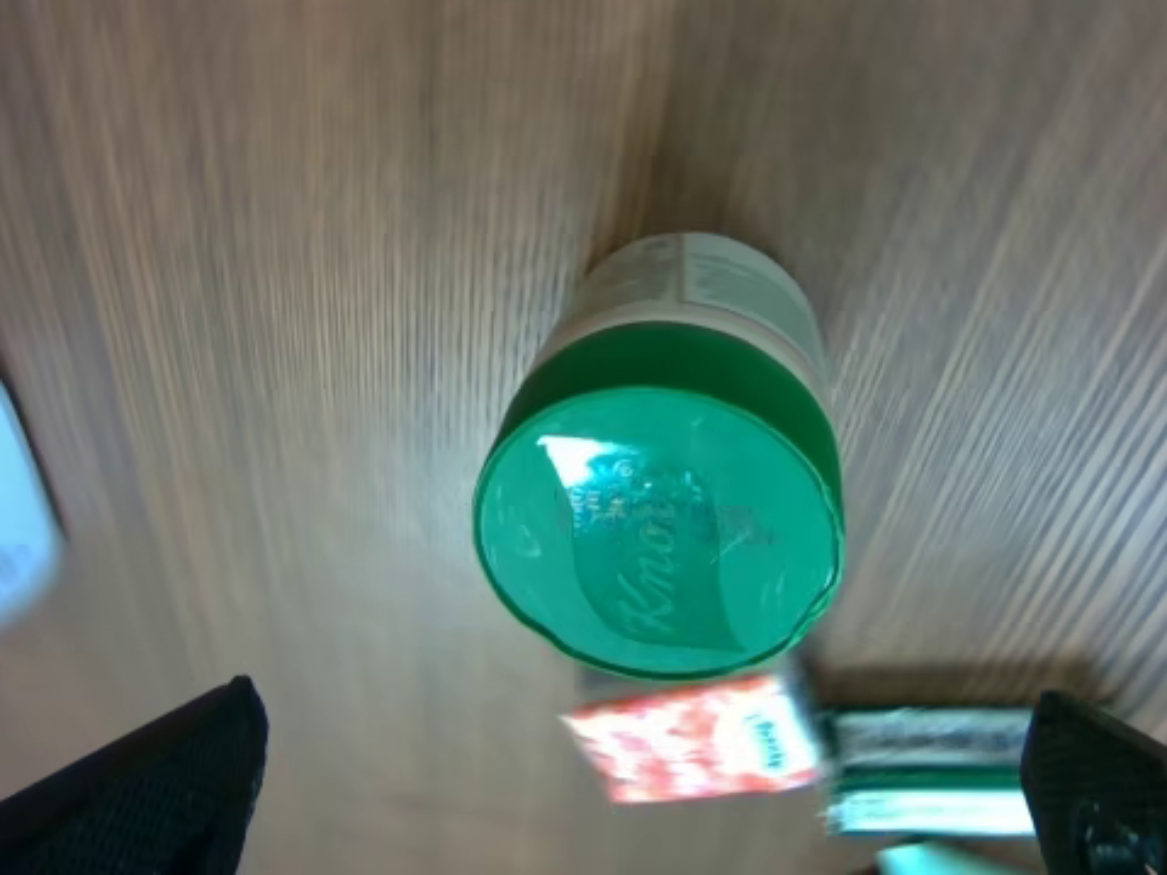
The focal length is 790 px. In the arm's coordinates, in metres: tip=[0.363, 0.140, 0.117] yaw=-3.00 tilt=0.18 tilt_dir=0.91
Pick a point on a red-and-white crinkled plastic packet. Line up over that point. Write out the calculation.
Red-and-white crinkled plastic packet: at (691, 742)
Going straight down, the gripper lands at: (681, 495)
Gap right in the picture ≈ 0.003 m
Gap up in the picture ≈ -0.138 m
Picture right, in the arm's axes = (cos(yaw), sin(yaw)) = (cos(-3.00), sin(-3.00)) = (-0.990, -0.141)
Picture up, in the arm's axes = (-sin(yaw), cos(yaw)) = (0.141, -0.990)
Move = gap right × picture right + gap up × picture up = 0.003 × (-0.990, -0.141) + (-0.138) × (0.141, -0.990) = (-0.022, 0.136) m
Target = tip + move = (0.363, 0.140) + (-0.022, 0.136) = (0.341, 0.276) m
Distance to move = √((-0.022)² + 0.136²) = 0.138 m
Lined up before the move (within 0.02 m)? 0.138 ≥ 0.02, so no
